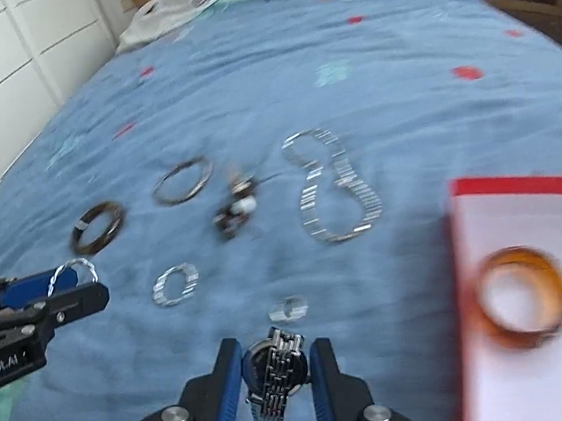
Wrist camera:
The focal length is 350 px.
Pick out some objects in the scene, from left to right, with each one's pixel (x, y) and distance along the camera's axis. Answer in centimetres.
1. dark brown bracelet: [118, 213]; 37.2 cm
2. silver ring: [191, 274]; 28.9 cm
3. silver ring: [290, 309]; 23.9 cm

